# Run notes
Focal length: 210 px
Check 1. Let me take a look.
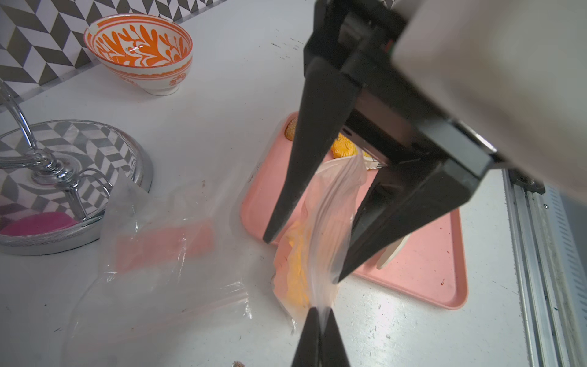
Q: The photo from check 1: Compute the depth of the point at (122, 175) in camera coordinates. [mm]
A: In camera coordinates, the point at (122, 175) has a depth of 233 mm.
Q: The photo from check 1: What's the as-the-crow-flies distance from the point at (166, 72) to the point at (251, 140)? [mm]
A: The real-world distance between the point at (166, 72) and the point at (251, 140) is approximately 131 mm.
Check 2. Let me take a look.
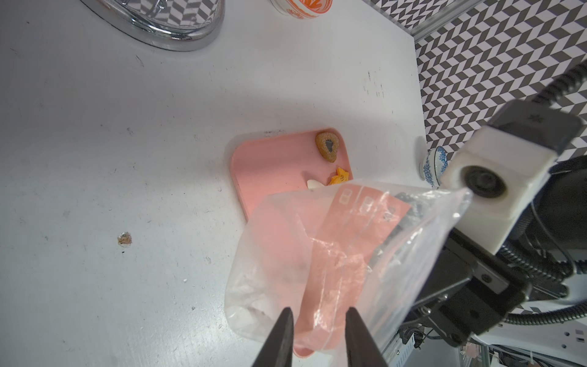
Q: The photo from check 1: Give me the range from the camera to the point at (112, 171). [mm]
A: The point at (112, 171) sits 233 mm from the camera.
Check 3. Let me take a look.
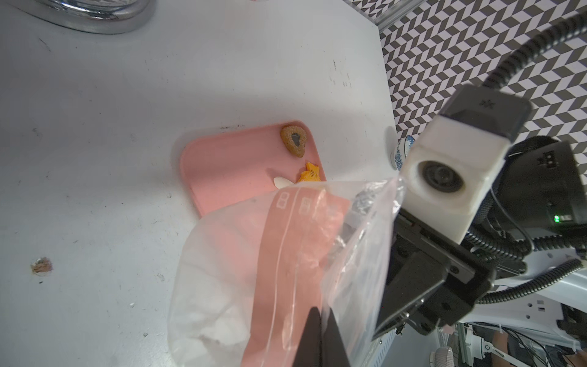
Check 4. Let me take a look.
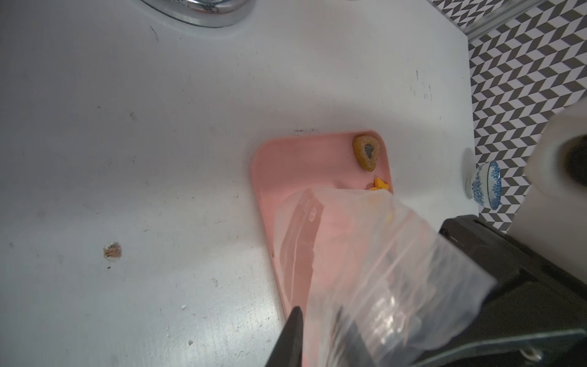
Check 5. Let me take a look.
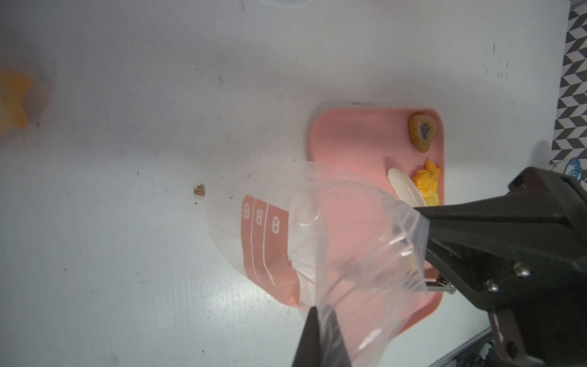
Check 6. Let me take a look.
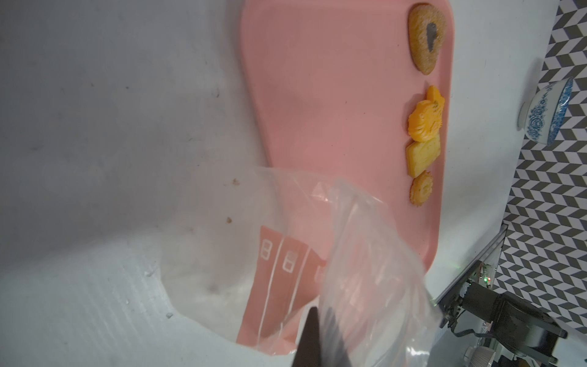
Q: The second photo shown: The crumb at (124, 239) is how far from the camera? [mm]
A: The distance from the camera to the crumb at (124, 239) is 198 mm.
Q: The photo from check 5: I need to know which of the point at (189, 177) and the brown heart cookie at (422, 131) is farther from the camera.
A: Of the two, the point at (189, 177) and the brown heart cookie at (422, 131), the farther is the brown heart cookie at (422, 131).
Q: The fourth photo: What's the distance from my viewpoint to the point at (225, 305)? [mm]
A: In camera coordinates, the point at (225, 305) has a depth of 202 mm.
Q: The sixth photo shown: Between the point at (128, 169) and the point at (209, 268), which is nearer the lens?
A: Looking at the point at (209, 268) and the point at (128, 169), what sits nearer the lens is the point at (128, 169).
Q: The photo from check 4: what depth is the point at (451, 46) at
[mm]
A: The point at (451, 46) has a depth from the camera of 563 mm.
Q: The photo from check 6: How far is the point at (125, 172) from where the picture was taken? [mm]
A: The camera is separated from the point at (125, 172) by 100 mm.
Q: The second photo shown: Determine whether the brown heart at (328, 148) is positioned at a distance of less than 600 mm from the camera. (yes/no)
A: yes
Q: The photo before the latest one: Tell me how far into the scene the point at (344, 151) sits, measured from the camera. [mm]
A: Judging by eye, the point at (344, 151) is 257 mm from the camera.
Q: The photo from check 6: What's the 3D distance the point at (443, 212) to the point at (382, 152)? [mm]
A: The actual distance between the point at (443, 212) and the point at (382, 152) is close to 196 mm.
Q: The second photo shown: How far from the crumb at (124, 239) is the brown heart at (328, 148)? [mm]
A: The direct distance between the brown heart at (328, 148) and the crumb at (124, 239) works out to 304 mm.
